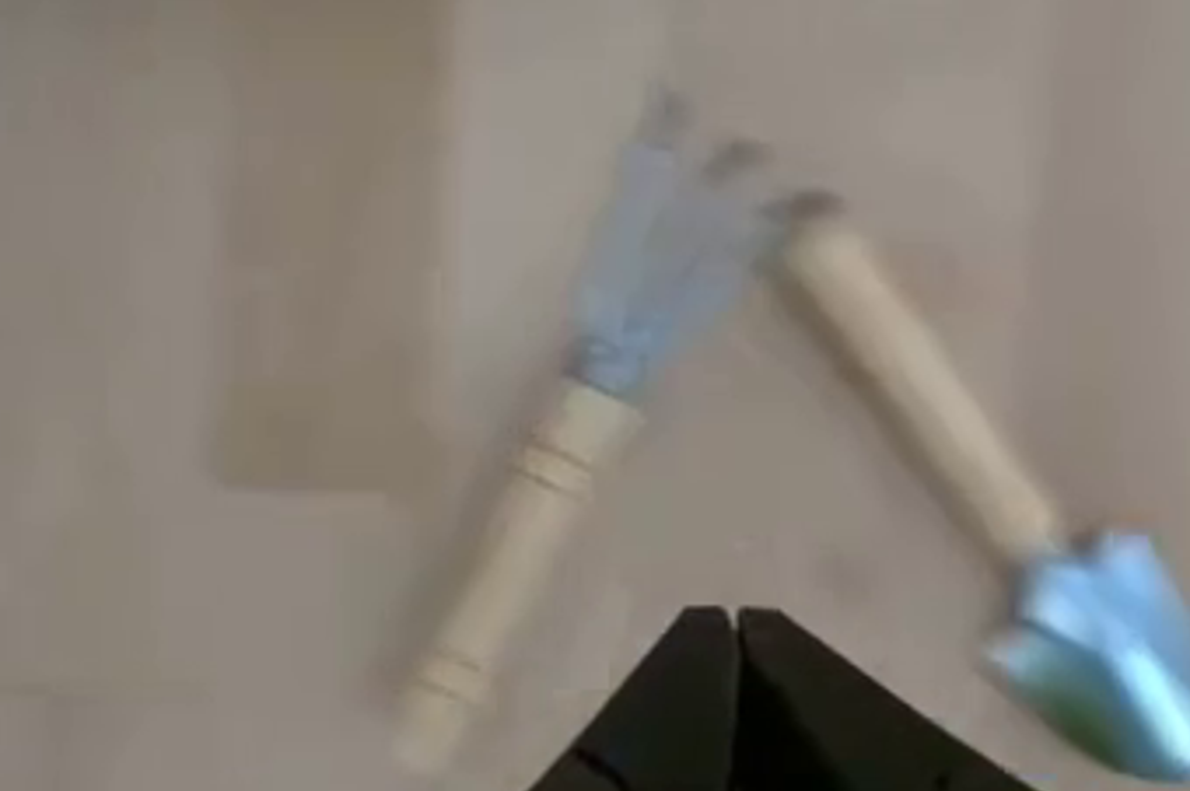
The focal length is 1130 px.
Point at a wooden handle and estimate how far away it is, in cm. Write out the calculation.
Position in the image: (589, 421)
Edges: (404, 760), (603, 394)
Span in pixels = √((603 - 404)² + (760 - 394)²) = 417 px
Actual span ≈ 9.7 cm
Depth = focal length · actual span / span in pixels = 1130 · 9.7 / 417 = 26.3 cm
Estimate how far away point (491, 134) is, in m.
0.257
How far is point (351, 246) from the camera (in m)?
0.254
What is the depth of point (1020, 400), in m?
0.281
